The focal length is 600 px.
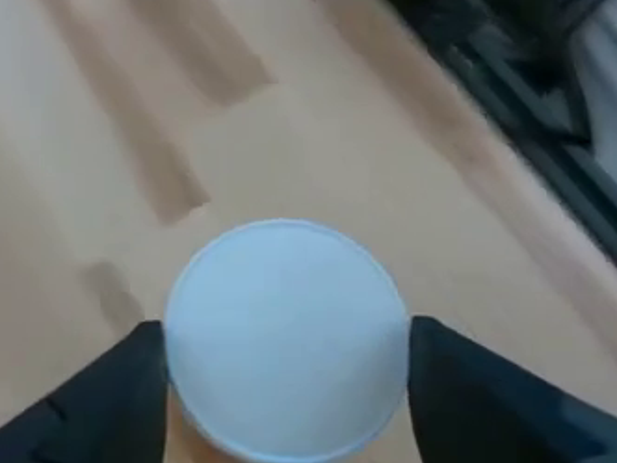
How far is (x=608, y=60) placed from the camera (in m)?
0.23

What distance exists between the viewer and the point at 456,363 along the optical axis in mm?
88

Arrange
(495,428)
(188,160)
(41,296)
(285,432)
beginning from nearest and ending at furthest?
(495,428) → (285,432) → (41,296) → (188,160)

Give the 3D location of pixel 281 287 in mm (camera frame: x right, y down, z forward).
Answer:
(-5, 10, 113)

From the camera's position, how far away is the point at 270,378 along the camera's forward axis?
10.8cm

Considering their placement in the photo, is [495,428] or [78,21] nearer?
[495,428]

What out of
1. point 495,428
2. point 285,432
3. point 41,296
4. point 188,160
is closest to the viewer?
point 495,428

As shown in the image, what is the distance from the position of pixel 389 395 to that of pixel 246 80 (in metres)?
0.13

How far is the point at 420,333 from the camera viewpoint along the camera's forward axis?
0.337 feet

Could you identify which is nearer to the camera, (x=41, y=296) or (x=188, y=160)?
(x=41, y=296)

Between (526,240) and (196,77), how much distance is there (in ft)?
0.40

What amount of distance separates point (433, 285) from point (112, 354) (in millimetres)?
124

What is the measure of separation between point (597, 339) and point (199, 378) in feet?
0.46

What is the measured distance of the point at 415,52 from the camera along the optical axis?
0.733 feet

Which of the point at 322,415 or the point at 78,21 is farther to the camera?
the point at 78,21

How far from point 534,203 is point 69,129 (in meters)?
0.15

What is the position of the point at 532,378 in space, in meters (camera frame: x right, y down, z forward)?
(0.030, 0.020, 0.085)

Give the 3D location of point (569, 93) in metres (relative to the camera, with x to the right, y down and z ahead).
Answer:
(0.087, -0.047, 0.219)

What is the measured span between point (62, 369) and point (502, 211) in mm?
146

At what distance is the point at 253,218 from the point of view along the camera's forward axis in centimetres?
18.8

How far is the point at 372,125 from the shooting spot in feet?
0.69

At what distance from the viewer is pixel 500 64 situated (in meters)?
0.22

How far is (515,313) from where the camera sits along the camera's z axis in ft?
0.64
